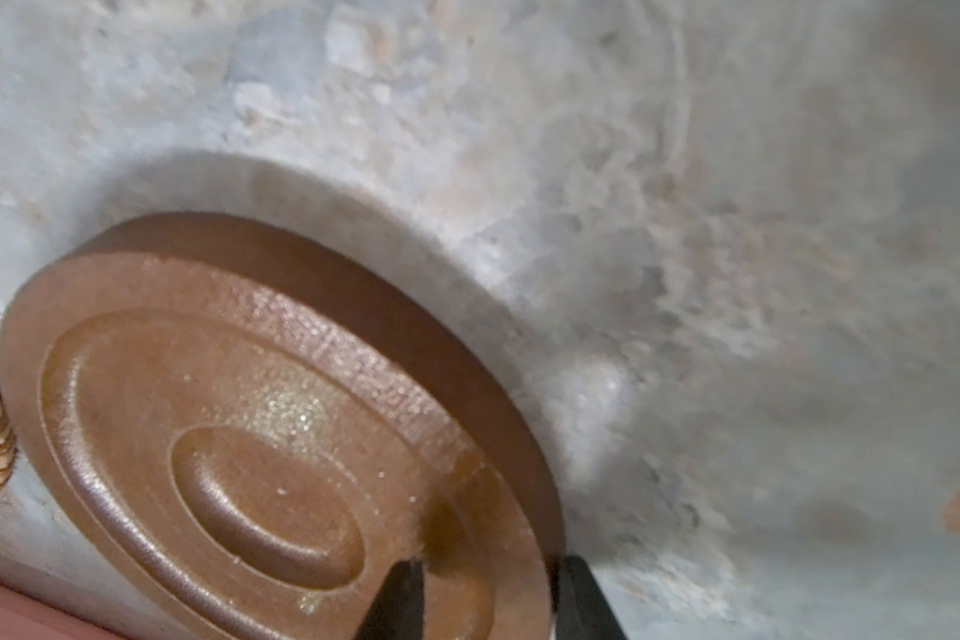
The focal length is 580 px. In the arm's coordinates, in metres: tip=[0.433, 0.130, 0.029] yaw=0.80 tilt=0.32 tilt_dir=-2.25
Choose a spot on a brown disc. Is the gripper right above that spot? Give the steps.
Brown disc: pixel (269, 433)
Where the gripper would land: (469, 595)
Gap right in the picture ≈ -0.034 m
Gap up in the picture ≈ 0.022 m
Picture right, in the arm's axes = (cos(yaw), sin(yaw)) = (cos(0.80), sin(0.80)) = (0.697, 0.717)
Picture up, in the arm's axes = (-sin(yaw), cos(yaw)) = (-0.717, 0.697)
Move = gap right * picture right + gap up * picture up = -0.034 * (0.697, 0.717) + 0.022 * (-0.717, 0.697) = (-0.039, -0.009) m
Goal = tip + move = (0.433, 0.130) + (-0.039, -0.009) = (0.394, 0.121) m
Distance to move = sqrt((-0.039)^2 + (-0.009)^2) = 0.040 m
Lined up (within 0.02 m)? 0.040 >= 0.02, so no
